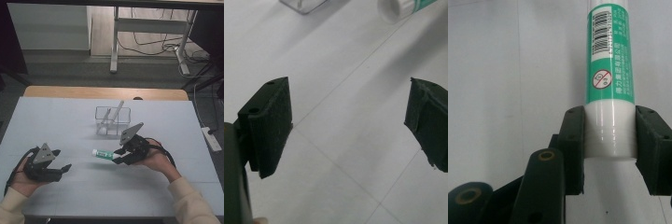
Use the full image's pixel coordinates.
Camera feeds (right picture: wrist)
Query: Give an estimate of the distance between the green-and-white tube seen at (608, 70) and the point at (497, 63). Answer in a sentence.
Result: The real-world distance between the green-and-white tube seen at (608, 70) and the point at (497, 63) is approximately 14.4 centimeters.
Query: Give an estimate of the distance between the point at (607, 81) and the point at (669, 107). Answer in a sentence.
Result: The real-world distance between the point at (607, 81) and the point at (669, 107) is approximately 9.8 centimeters.
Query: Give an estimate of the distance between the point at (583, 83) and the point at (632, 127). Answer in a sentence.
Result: The real-world distance between the point at (583, 83) and the point at (632, 127) is approximately 10.2 centimeters.
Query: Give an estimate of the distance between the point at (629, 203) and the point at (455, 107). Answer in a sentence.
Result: The real-world distance between the point at (629, 203) and the point at (455, 107) is approximately 16.1 centimeters.
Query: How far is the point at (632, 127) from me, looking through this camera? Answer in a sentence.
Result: The point at (632, 127) has a depth from the camera of 7.9 centimeters.
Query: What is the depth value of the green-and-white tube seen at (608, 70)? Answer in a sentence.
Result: Looking through the camera, the green-and-white tube seen at (608, 70) is about 8.3 centimeters away.
